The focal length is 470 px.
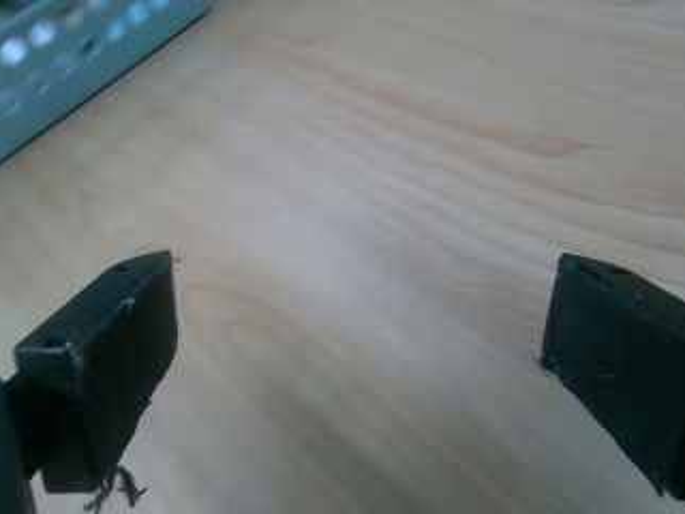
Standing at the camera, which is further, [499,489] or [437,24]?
[437,24]

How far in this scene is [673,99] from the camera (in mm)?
180

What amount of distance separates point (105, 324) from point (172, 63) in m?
0.207

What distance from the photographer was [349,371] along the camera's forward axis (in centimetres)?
13.6

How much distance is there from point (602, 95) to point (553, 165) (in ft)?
0.142

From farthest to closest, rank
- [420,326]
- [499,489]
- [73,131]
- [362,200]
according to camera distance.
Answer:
[73,131], [362,200], [420,326], [499,489]

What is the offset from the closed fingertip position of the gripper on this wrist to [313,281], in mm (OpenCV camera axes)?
(-12, 2, 41)

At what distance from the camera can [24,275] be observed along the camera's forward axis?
0.554 feet

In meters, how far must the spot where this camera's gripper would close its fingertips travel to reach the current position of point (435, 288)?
0.045

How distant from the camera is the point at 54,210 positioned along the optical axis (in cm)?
18.6

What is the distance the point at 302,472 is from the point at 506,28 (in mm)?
204

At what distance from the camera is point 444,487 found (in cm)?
11.7

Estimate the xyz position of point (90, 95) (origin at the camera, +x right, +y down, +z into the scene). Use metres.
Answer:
(-0.125, -0.080, 0.223)

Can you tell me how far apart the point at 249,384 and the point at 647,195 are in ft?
0.465

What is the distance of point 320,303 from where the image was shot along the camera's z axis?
0.490 ft

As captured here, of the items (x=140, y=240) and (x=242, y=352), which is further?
(x=140, y=240)

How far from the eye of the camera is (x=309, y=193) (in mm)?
175

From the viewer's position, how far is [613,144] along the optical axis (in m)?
0.172

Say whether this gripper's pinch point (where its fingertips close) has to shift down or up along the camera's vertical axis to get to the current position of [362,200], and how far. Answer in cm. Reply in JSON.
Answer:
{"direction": "up", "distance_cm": 2.7}

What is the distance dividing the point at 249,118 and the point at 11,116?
0.353 feet

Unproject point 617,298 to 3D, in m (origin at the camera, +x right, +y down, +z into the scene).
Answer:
(0.045, 0.007, 0.078)

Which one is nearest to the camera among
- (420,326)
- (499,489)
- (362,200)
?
(499,489)

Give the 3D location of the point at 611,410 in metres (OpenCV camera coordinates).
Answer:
(0.045, 0.026, 0.081)

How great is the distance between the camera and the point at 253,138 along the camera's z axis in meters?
0.195

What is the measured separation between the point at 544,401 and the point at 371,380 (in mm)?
46

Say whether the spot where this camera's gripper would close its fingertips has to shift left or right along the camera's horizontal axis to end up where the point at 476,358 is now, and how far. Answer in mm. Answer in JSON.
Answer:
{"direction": "right", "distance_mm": 36}

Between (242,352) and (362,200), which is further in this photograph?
(362,200)
